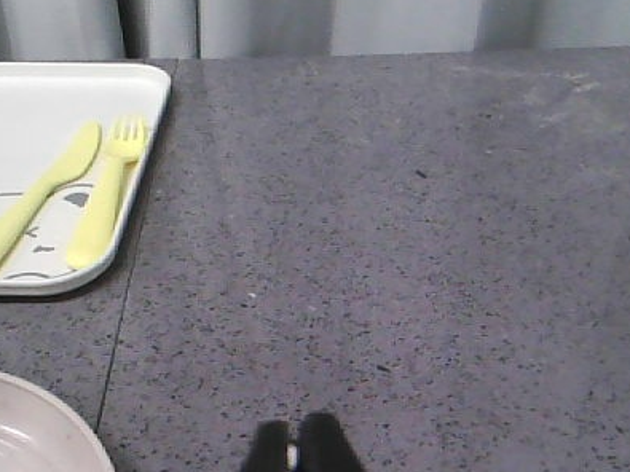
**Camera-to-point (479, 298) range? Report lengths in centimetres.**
I'd say 39.5 centimetres.

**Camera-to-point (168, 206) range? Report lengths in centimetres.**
I'd say 46.2 centimetres.

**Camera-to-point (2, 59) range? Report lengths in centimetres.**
I'd say 66.3 centimetres.

